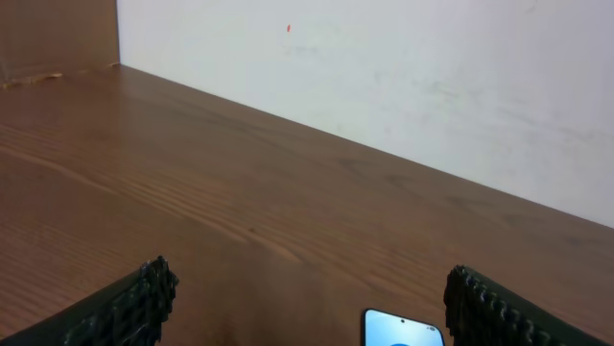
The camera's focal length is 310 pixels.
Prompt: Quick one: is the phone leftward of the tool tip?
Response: no

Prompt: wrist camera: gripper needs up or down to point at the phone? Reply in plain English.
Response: The gripper should go down.

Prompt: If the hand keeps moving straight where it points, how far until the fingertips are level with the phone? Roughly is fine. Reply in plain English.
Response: The phone is 114 millimetres ahead.

